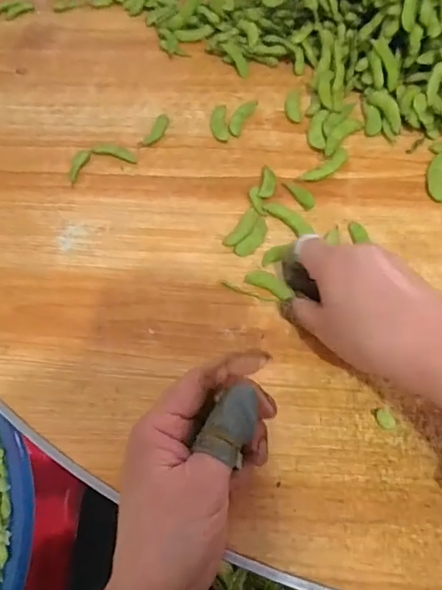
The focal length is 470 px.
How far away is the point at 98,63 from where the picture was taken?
1.690 feet

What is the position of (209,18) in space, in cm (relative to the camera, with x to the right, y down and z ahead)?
(-1.3, -30.7, 52.0)

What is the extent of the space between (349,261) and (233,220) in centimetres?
14.3

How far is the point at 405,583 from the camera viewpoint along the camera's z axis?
0.266 metres

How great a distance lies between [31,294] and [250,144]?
0.788ft

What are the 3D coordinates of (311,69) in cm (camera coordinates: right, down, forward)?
(9.6, -24.0, 49.9)

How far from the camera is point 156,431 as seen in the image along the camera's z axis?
9.80 inches

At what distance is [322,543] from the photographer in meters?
0.278

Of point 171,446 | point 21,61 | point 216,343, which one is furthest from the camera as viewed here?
point 21,61

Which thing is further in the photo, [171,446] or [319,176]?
[319,176]

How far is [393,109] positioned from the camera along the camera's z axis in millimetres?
441

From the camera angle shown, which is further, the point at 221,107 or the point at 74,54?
the point at 74,54

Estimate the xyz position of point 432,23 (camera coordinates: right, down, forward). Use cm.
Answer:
(19.9, -25.5, 44.0)

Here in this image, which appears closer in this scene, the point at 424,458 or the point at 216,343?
the point at 424,458

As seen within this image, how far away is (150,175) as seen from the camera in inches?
17.05

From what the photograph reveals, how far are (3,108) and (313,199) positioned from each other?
0.334m

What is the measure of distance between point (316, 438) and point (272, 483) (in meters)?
0.041

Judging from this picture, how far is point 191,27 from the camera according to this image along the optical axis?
52.8 cm

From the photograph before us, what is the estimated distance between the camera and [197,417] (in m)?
0.257

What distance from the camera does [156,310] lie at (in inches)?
14.18

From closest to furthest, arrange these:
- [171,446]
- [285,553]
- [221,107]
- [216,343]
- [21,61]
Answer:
[171,446]
[285,553]
[216,343]
[221,107]
[21,61]

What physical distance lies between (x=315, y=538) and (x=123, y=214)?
11.34 inches

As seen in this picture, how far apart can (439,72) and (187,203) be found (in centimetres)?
26.8
